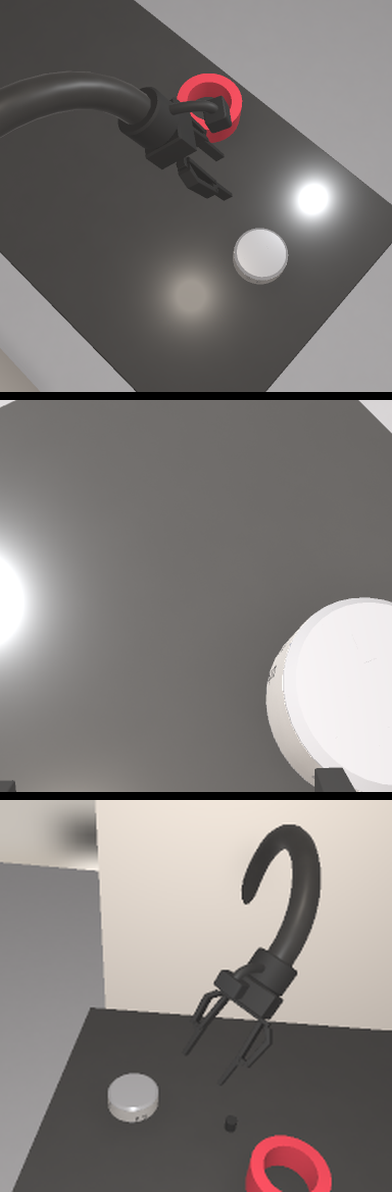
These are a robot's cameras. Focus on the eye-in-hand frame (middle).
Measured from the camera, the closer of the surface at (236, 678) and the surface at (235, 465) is the surface at (236, 678).
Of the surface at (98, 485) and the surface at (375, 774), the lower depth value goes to the surface at (375, 774).
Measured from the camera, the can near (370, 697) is 24.1 cm away.
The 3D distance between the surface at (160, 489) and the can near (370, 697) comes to 14.6 cm.
